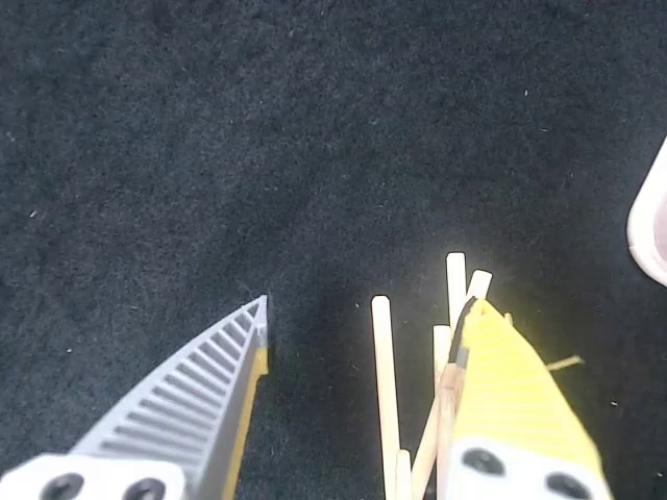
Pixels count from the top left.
How far from the camera would you say the loose chopsticks at column 386, row 385 is?
A. 0.04 m
B. 0.02 m
C. 0.08 m
D. 0.15 m
D
Judging from the image, how far is the surface at column 200, row 158 from the loose chopsticks at column 386, row 385?
A. 0.05 m
B. 0.03 m
C. 0.10 m
C
the surface at column 128, row 227 further than 0.09 m from cam
A. No
B. Yes
B
Report the depth value at the surface at column 95, row 55.
A. 0.16 m
B. 0.29 m
C. 0.09 m
A
